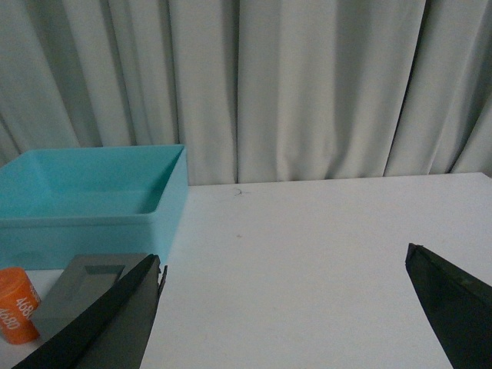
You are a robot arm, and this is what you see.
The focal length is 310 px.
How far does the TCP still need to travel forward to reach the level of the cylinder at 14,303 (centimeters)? 14.9 cm
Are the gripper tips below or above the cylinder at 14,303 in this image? above
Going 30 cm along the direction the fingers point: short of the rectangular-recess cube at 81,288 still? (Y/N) N
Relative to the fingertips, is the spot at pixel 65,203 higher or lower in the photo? higher
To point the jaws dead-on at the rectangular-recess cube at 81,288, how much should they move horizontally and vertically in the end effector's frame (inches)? left: 7.7 in, down: 7.9 in
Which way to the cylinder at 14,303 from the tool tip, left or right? left
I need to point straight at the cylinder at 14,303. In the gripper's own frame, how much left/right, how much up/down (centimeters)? left: 26.4 cm, down: 20.8 cm
